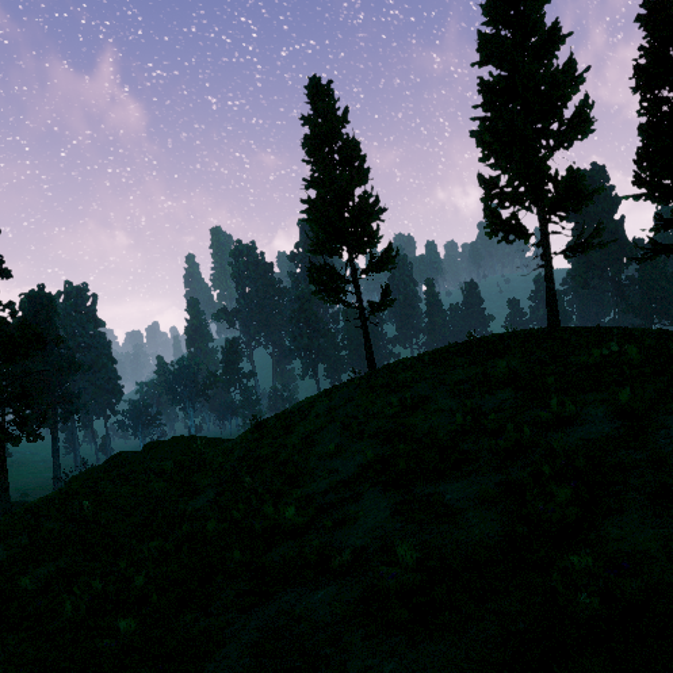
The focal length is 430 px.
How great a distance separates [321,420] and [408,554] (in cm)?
1341

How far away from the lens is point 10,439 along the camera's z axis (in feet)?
111

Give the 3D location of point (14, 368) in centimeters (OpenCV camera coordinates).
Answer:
(-5133, 549, 7212)

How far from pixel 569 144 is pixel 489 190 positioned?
3.41m

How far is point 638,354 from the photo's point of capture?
11137 millimetres

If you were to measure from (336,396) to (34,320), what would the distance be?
77114 mm

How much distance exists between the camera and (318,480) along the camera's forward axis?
11882mm

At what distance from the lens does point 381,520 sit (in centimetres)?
659

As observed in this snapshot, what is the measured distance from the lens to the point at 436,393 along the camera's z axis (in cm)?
1379

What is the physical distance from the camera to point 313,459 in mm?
14443

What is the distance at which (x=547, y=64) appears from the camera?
18184mm

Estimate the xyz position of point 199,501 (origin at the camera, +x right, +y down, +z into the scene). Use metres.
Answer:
(-5.02, 6.18, 16.15)

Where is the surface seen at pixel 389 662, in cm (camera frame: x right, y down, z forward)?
(42, 256, 328)

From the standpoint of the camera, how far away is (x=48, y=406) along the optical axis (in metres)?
69.6

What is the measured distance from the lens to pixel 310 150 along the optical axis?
23.5 metres
